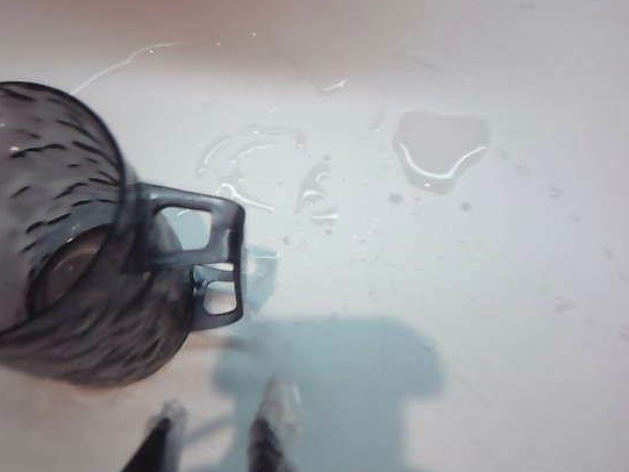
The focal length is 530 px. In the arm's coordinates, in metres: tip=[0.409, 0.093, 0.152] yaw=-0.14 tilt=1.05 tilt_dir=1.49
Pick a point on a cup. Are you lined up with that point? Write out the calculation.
Cup: at (12, 236)
Going straight down, the gripper lands at: (273, 471)
Gap right in the image ≈ -0.091 m
Gap up in the image ≈ 0.072 m
Image right, in the arm's axes = (cos(yaw), sin(yaw)) = (cos(-0.14), sin(-0.14)) = (0.990, -0.140)
Image up, in the arm's axes = (-sin(yaw), cos(yaw)) = (0.140, 0.990)
Move = gap right × image right + gap up × image up = -0.091 × (0.990, -0.140) + 0.072 × (0.140, 0.990) = (-0.080, 0.084) m
New position = tip + move = (0.409, 0.093) + (-0.080, 0.084) = (0.329, 0.177) m
Length of the move = √((-0.080)² + 0.084²) = 0.116 m
Lined up (within 0.02 m)? 0.116 ≥ 0.02, so no
